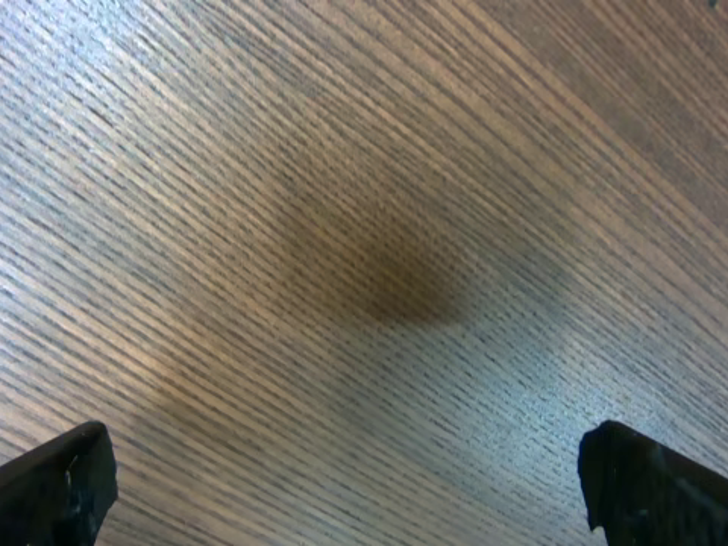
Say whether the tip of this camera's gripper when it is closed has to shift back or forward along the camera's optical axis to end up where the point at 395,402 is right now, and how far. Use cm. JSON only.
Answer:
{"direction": "forward", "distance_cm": 2.9}

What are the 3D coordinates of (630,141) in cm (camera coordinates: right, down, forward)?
(6.3, -3.1, 11.7)

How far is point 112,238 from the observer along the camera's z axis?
10.2cm

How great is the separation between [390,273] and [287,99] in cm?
4.4

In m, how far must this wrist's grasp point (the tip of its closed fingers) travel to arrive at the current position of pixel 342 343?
0.028

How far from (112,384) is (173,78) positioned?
2.68 inches

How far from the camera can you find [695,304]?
0.435ft

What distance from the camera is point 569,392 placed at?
133mm

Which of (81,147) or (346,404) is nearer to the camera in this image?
(81,147)

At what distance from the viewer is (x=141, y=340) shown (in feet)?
0.357

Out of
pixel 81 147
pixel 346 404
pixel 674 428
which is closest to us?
pixel 81 147

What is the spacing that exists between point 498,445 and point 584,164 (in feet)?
0.248

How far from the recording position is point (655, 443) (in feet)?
0.266

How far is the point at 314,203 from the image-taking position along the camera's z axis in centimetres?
10.8

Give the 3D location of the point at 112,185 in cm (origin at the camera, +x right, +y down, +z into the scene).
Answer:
(-5.2, -1.8, 10.0)

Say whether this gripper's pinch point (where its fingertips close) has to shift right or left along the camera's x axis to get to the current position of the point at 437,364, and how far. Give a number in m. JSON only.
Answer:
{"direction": "right", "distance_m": 0.021}

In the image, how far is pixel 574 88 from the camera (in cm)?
11.2

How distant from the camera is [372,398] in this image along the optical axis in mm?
123

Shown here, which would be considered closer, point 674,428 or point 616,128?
point 616,128

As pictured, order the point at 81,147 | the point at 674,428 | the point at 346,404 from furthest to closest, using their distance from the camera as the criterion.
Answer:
the point at 674,428, the point at 346,404, the point at 81,147

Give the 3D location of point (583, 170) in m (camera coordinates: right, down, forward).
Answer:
(0.052, -0.024, 0.117)

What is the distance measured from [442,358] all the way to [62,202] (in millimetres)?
92

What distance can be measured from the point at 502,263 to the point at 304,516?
0.083m

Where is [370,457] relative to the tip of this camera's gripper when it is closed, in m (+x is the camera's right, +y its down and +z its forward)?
(0.004, 0.014, 0.032)

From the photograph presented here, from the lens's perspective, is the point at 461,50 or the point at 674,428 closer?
the point at 461,50

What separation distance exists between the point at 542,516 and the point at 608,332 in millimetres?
57

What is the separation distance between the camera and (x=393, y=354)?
0.396 feet
